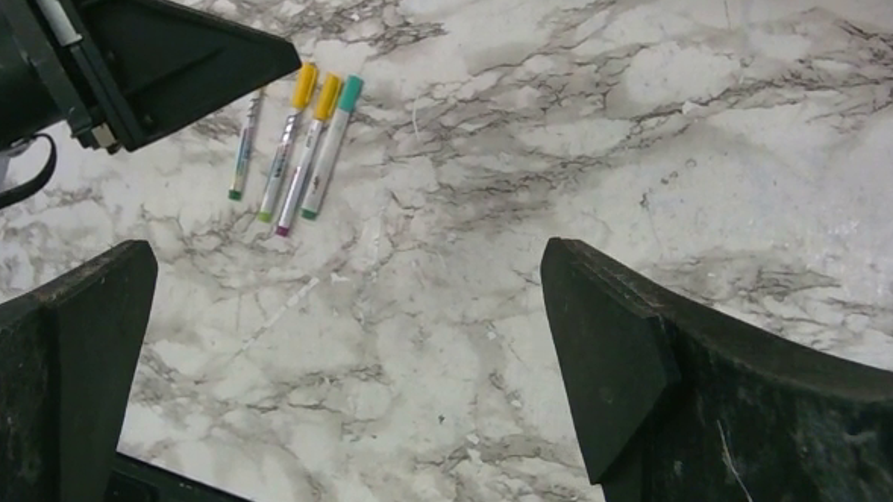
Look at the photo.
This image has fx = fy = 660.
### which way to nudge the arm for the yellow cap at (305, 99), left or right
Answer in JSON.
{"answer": "left"}

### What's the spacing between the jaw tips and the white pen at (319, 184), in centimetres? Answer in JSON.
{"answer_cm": 38.7}

